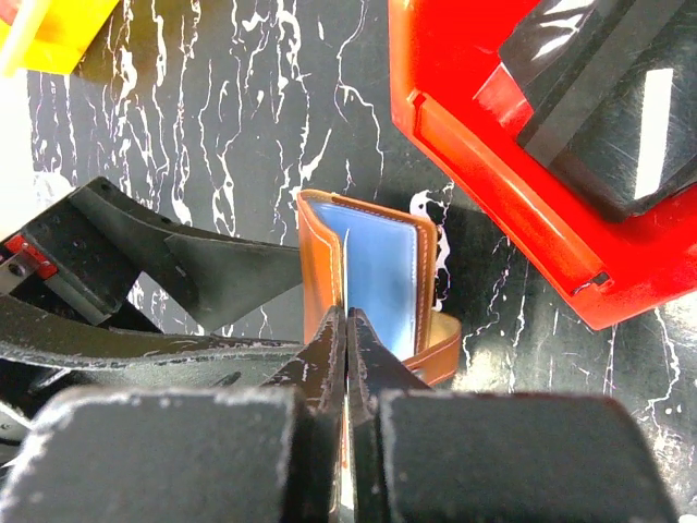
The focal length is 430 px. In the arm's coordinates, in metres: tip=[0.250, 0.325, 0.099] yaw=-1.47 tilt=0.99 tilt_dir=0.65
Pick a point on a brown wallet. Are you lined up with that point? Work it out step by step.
Brown wallet: pixel (433, 362)
Where the gripper would land if it went straight down: (393, 309)
Offset right in the picture: about 0.013 m
Offset up in the picture: about -0.021 m
Picture right, in the arm's axes = (cos(yaw), sin(yaw)) = (cos(-1.47), sin(-1.47)) = (0.101, -0.995)
Picture up, in the arm's axes = (-sin(yaw), cos(yaw)) = (0.995, 0.101)
Move = offset right * picture right + offset up * picture up = 0.013 * (0.101, -0.995) + (-0.021) * (0.995, 0.101) = (-0.020, -0.015) m
Goal = tip + move = (0.250, 0.325) + (-0.020, -0.015) = (0.230, 0.310) m
Length of the move = sqrt((-0.020)^2 + (-0.015)^2) = 0.025 m
Lined up (within 0.02 m)? 0.025 >= 0.02, so no
